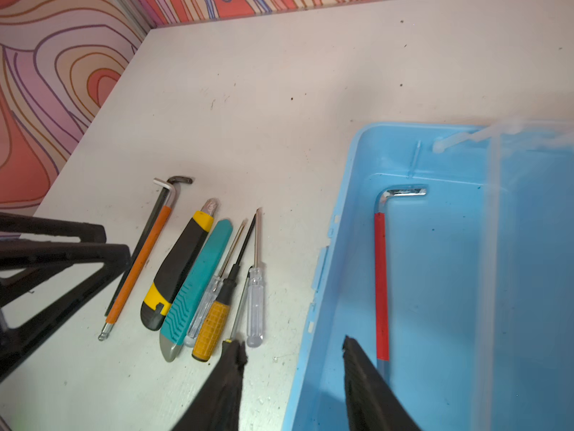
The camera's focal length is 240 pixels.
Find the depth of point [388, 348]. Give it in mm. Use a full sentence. From where the picture was taken, point [388, 348] is about 213 mm away.
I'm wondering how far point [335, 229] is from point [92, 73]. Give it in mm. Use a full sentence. In the real scene, point [92, 73] and point [335, 229] are separated by 693 mm, point to point.
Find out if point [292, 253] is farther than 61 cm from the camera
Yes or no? no
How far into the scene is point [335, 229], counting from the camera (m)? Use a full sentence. The depth of point [335, 229] is 0.19 m.
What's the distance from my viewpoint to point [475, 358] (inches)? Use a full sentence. From the viewpoint of this photo, point [475, 358] is 8 in away.
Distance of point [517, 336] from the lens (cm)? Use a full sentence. From the lens, point [517, 336] is about 19 cm away.
